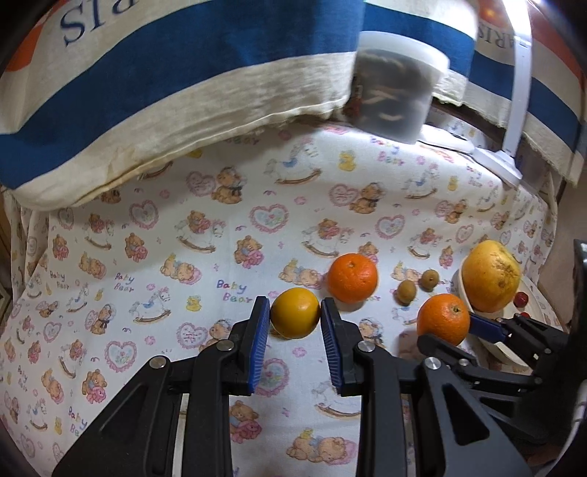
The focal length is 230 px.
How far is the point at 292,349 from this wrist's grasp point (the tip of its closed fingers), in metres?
0.067

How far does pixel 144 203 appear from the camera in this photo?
18.8 cm

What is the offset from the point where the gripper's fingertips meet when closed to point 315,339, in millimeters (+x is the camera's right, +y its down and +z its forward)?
(20, 47, 51)

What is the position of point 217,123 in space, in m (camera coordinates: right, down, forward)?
(-0.047, -0.077, 0.122)

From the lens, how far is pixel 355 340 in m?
0.082

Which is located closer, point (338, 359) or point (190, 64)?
point (338, 359)

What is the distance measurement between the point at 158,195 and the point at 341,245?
0.644 ft

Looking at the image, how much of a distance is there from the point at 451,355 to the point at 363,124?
0.708ft

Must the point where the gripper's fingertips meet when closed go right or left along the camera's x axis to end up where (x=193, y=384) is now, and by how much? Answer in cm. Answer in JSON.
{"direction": "left", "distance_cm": 3.0}

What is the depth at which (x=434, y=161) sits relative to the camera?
184 mm

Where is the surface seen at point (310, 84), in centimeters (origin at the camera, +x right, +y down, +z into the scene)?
(1.2, -10.7, 12.2)

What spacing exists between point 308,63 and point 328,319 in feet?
0.493

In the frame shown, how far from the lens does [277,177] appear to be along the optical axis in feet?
0.615

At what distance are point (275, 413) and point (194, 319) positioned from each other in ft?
0.355

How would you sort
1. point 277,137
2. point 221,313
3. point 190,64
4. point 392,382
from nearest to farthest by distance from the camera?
point 392,382, point 190,64, point 277,137, point 221,313

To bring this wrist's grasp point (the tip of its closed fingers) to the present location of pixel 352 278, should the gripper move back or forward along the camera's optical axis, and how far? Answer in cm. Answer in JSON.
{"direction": "forward", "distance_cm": 6.4}

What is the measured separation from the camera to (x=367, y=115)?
18.6 cm

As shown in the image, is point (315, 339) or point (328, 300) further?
point (315, 339)

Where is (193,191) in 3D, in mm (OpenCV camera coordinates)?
(-91, -50, 190)

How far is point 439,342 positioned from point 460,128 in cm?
34.1

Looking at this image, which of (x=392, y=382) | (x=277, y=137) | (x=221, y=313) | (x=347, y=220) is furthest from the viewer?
(x=347, y=220)

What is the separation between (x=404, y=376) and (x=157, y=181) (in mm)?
228

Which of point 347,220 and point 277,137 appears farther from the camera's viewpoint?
point 347,220

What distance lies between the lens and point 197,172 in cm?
17.9

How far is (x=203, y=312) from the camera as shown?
0.624ft

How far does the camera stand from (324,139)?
0.563ft

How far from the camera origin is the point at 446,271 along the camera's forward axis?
10.19 inches
